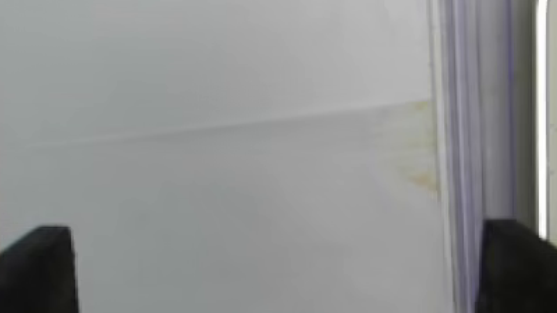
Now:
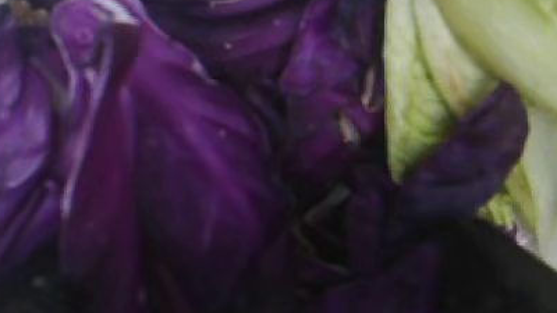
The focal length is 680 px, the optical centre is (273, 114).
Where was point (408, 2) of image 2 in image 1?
out of view
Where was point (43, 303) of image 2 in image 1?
on the gripper
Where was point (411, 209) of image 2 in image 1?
out of view
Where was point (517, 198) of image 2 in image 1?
out of view
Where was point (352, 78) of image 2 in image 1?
out of view
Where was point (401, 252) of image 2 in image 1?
out of view
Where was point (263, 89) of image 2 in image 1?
out of view
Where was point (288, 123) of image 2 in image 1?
out of view
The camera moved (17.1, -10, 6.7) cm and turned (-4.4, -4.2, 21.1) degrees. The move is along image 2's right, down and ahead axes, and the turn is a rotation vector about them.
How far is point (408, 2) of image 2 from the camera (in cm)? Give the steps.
Same point in image 1: out of view, so can't triangulate
Estimated depth ≈ 12.1 cm
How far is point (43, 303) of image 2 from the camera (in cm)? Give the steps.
Same point in image 1: it moves with the camera, so can't triangulate
Estimated depth ≈ 9.1 cm
